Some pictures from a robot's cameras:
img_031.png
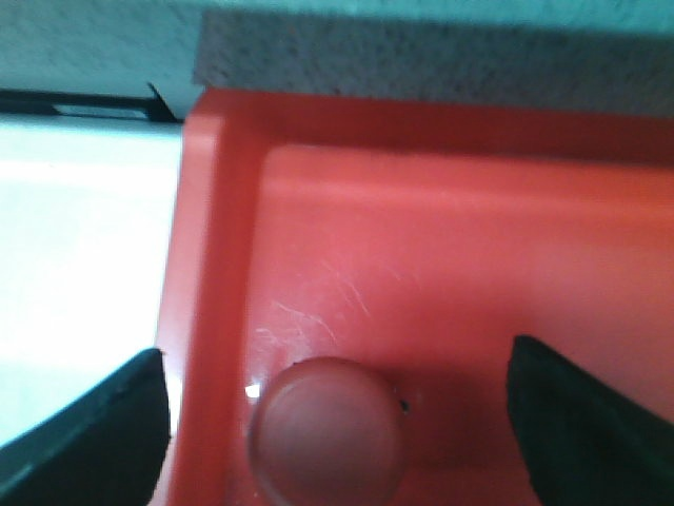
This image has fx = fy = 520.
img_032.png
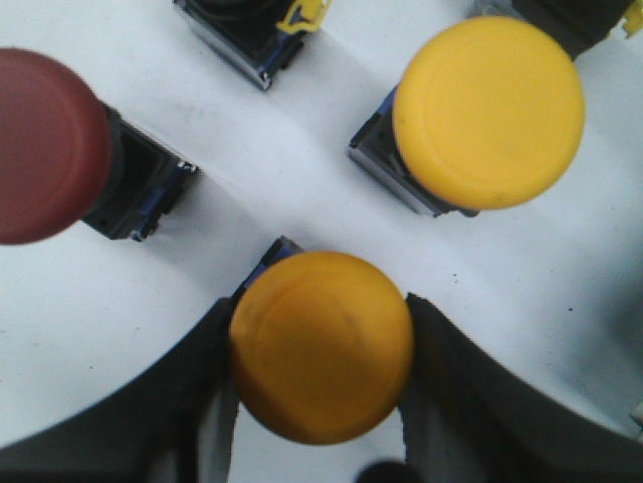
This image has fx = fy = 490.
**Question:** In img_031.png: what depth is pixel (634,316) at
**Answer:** 200 millimetres

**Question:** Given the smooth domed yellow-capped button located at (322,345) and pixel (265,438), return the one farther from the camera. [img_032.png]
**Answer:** pixel (265,438)

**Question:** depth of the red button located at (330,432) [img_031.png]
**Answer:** 120 millimetres

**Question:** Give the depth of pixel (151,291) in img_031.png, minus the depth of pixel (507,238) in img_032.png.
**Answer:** 34 millimetres

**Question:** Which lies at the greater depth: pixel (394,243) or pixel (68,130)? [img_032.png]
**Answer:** pixel (394,243)

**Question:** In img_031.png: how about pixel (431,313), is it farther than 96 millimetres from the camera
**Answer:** yes

